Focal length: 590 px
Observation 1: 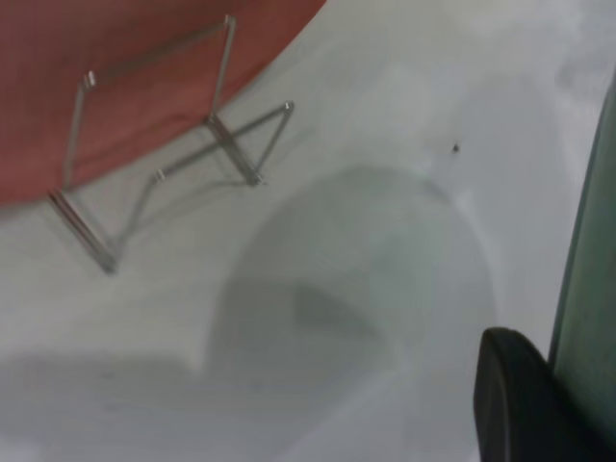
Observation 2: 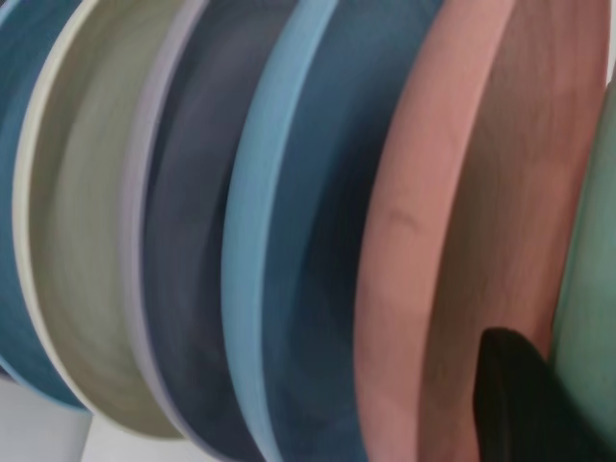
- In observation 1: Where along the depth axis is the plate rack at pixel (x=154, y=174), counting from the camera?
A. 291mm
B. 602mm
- A
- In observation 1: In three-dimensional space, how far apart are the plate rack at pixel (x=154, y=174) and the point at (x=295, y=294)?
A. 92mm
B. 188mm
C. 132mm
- A
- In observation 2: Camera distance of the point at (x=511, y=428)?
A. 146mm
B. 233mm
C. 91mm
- C
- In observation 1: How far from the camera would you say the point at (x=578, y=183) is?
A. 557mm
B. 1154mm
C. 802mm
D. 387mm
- D
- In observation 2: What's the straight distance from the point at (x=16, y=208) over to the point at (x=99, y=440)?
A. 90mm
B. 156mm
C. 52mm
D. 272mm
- D
